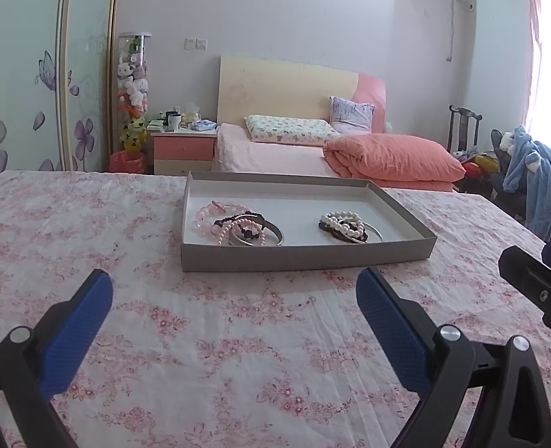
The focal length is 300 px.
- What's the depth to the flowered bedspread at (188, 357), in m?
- 0.20 meters.
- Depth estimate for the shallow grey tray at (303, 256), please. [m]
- 0.31 meters.
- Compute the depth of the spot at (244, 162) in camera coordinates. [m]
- 1.54 meters.
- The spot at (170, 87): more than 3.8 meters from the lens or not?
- No.
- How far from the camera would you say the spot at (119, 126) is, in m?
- 1.89 meters.
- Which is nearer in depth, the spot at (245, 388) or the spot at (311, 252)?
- The spot at (245, 388).
